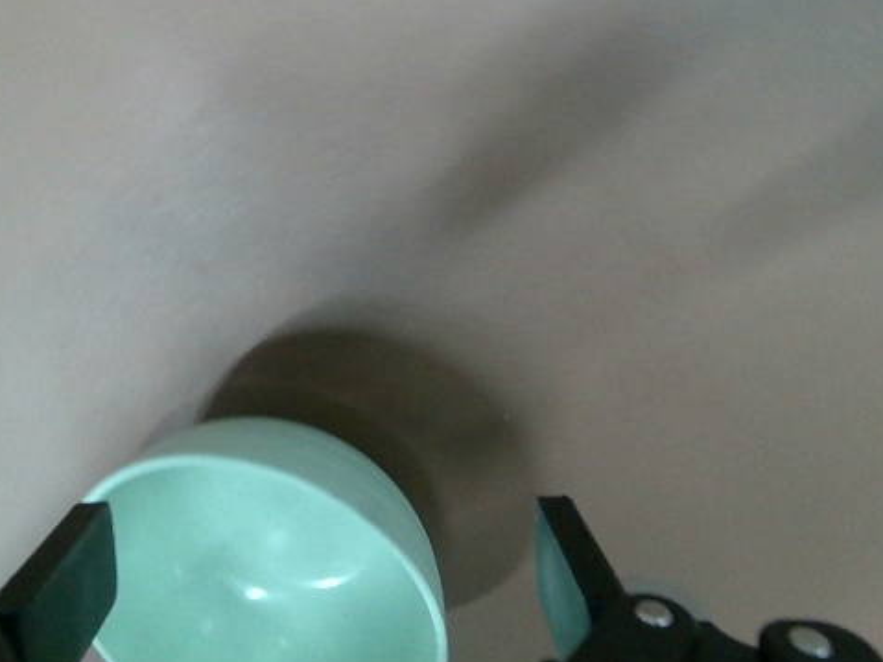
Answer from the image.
1. How far are the fingers' ends from the green bowl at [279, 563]?
About 12.8 cm.
